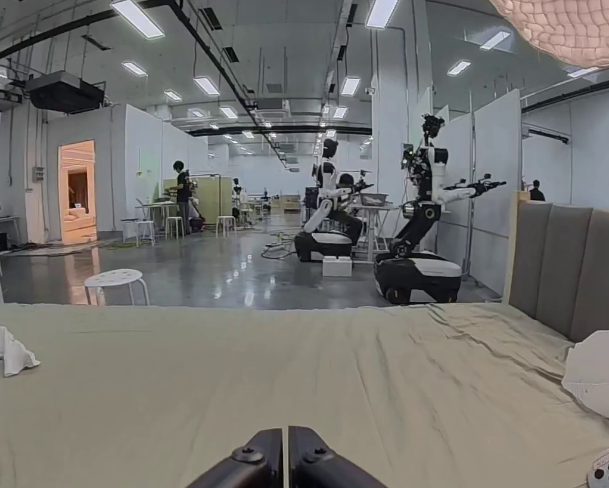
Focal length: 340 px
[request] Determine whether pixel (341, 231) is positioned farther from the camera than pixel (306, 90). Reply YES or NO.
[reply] NO
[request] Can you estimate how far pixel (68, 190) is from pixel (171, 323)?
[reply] ~7.44 metres
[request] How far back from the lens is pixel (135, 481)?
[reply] ~0.31 metres
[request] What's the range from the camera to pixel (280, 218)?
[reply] ~6.86 metres
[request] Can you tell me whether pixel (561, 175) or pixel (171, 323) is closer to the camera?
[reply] pixel (171, 323)
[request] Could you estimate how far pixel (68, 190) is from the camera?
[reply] ~6.31 metres
